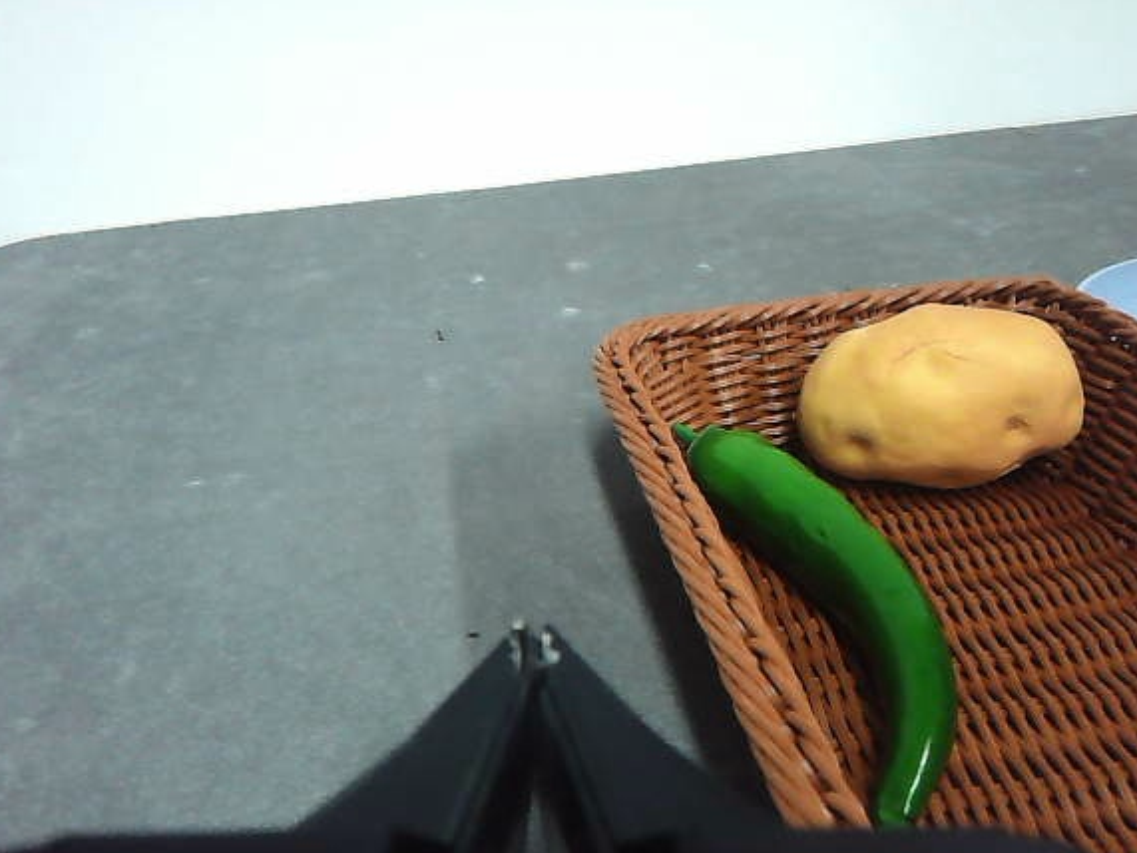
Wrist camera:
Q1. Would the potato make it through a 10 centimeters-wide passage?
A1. yes

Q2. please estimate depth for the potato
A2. approximately 29.9 centimeters

